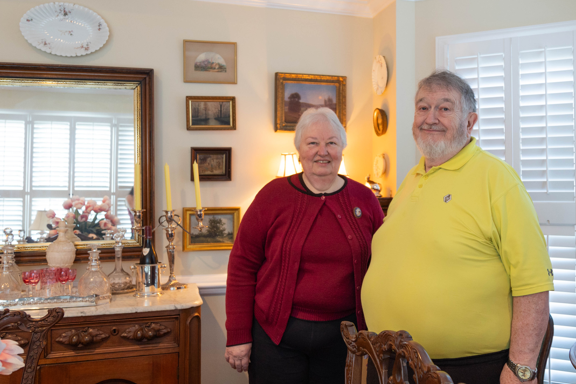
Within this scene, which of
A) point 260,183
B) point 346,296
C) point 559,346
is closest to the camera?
point 346,296

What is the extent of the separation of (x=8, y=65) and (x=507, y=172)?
2470mm

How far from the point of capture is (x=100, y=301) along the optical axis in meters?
2.46

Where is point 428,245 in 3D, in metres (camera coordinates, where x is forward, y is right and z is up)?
(1.45, 0.40, -0.15)

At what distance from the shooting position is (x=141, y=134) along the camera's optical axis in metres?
2.87

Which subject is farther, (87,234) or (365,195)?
(87,234)

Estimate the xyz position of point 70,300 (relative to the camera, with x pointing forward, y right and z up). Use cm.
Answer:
(241, -95, -48)

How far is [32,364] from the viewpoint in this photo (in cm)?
157

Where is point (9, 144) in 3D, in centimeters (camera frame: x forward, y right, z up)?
(277, -140, 24)

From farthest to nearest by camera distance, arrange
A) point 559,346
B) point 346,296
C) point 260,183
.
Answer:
point 260,183 → point 559,346 → point 346,296

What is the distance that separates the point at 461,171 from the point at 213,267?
1.83 m

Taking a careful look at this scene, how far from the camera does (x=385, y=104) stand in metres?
3.01

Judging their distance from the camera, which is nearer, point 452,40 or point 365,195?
point 365,195

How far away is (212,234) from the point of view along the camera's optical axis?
299 cm

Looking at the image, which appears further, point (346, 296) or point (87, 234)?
point (87, 234)

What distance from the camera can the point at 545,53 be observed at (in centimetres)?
258

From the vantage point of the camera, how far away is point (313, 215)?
6.13 feet

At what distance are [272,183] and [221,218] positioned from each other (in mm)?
1068

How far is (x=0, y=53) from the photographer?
9.07 feet

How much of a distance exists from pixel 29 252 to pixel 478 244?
2.26 metres

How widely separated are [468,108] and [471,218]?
0.37 meters

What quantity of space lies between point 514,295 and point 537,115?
1.56 metres

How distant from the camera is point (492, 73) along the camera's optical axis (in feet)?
8.92
